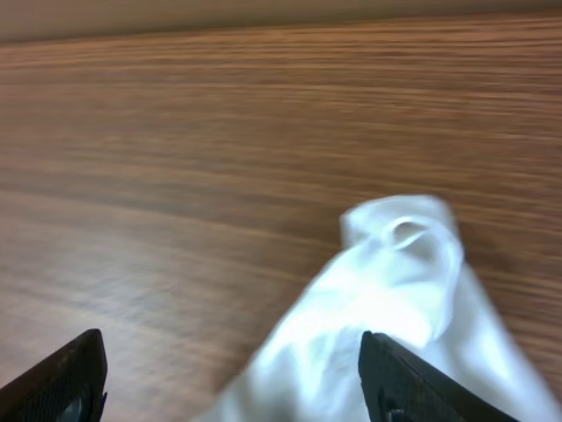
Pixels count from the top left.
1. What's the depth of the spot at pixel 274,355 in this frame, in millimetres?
The depth is 118mm.
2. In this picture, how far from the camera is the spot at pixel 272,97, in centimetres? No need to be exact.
16cm from the camera.
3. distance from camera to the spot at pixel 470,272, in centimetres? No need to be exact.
Looks like 12cm.
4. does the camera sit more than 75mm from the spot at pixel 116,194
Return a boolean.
true
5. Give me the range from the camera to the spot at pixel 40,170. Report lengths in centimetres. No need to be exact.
17cm, roughly.
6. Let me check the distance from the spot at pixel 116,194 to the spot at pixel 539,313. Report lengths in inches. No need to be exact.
~6in
